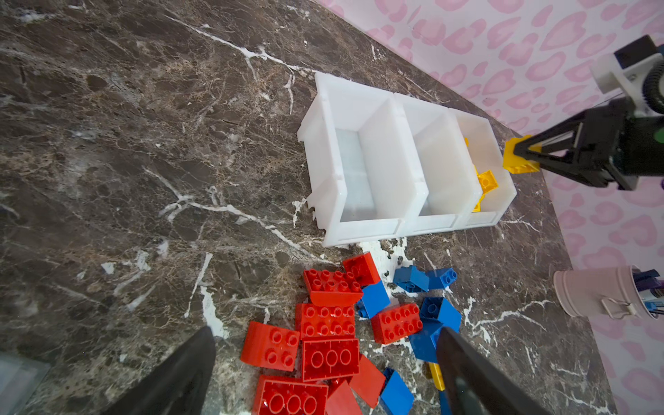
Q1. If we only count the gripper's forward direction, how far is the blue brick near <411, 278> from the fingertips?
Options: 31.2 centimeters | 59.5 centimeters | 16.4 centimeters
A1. 16.4 centimeters

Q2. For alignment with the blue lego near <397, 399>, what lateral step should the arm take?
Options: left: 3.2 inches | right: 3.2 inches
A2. right: 3.2 inches

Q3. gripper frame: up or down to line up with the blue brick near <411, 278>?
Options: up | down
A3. down

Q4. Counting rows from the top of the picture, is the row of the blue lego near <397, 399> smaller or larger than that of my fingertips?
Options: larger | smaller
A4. larger

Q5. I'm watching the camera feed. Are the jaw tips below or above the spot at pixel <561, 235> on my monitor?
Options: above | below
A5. below

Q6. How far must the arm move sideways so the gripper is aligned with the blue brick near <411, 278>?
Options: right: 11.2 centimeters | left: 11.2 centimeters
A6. right: 11.2 centimeters

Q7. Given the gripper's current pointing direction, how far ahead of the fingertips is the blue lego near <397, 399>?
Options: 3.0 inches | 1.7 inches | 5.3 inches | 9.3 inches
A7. 3.0 inches

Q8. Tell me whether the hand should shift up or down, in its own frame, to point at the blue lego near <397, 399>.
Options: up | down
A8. down

